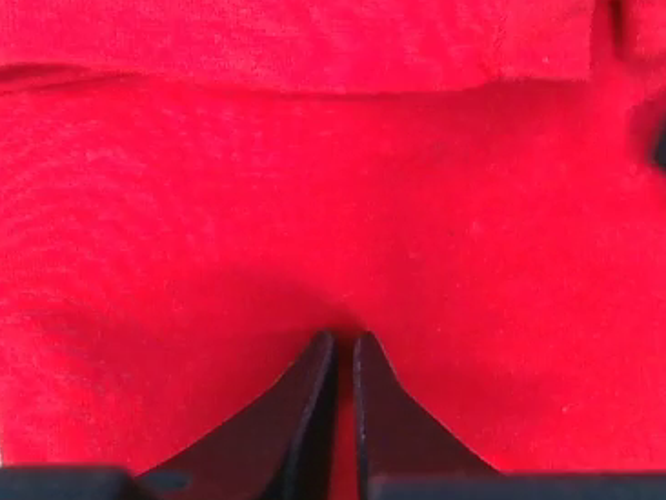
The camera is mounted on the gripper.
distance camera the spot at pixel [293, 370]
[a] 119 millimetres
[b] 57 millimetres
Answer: a
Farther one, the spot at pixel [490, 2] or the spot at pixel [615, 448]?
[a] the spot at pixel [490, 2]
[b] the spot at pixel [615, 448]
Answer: b
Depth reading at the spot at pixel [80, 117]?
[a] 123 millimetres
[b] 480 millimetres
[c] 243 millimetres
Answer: a
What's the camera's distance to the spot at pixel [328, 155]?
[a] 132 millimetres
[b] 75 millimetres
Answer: a
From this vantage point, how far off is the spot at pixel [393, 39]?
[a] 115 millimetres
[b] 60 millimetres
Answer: a
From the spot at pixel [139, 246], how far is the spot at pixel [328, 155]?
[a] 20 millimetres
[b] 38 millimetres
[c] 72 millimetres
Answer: b
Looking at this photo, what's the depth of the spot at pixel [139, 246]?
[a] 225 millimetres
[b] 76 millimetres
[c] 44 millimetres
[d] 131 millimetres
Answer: d
